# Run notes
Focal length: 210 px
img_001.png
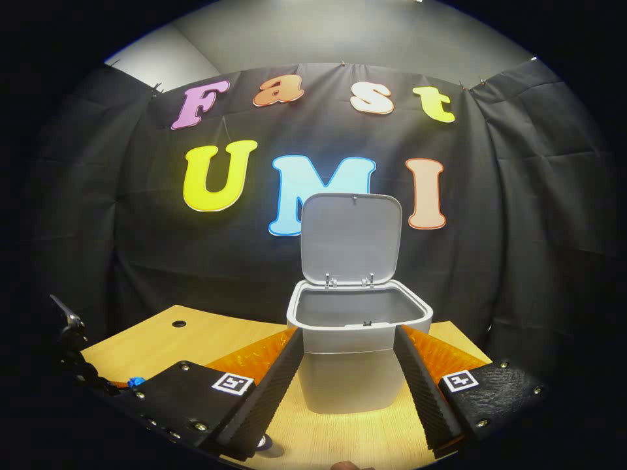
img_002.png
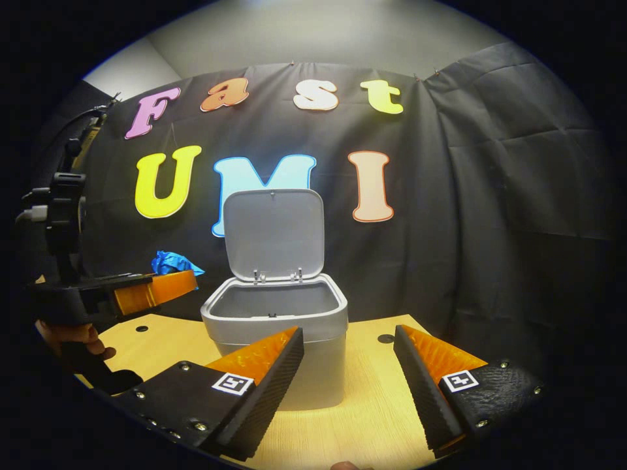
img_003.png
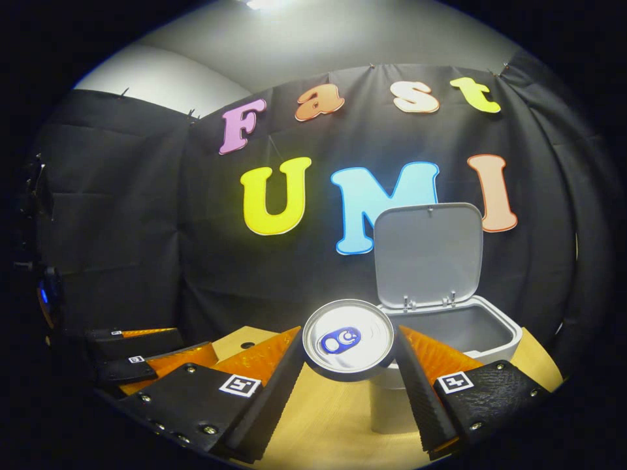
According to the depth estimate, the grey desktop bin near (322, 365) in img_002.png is two hundred sixty millimetres from the camera.
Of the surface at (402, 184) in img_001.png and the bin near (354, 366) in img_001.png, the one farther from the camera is the surface at (402, 184) in img_001.png.
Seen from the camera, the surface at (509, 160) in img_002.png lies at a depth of four hundred seventy-two millimetres.
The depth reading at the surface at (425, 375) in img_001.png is sixty-nine millimetres.
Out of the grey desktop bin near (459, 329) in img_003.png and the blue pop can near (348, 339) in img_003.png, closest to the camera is the blue pop can.
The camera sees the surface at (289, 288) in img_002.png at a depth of four hundred eighteen millimetres.
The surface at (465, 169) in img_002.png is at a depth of six hundred sixty-six millimetres.
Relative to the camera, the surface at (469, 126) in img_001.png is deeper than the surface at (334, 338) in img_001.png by four hundred eleven millimetres.
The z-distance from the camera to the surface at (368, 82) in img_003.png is six hundred thirty-four millimetres.
